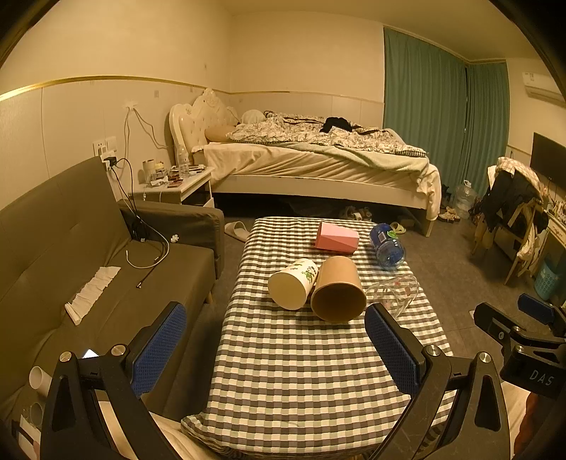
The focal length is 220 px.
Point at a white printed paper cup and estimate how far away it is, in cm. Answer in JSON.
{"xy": [293, 288], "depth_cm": 34.2}
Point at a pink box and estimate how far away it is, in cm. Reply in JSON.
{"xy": [337, 237], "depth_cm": 48.0}
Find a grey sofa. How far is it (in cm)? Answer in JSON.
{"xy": [88, 269], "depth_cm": 64.8}
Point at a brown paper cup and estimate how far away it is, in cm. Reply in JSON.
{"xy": [338, 294], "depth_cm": 36.7}
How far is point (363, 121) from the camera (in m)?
2.44
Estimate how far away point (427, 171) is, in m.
1.30
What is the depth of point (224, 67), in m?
2.05
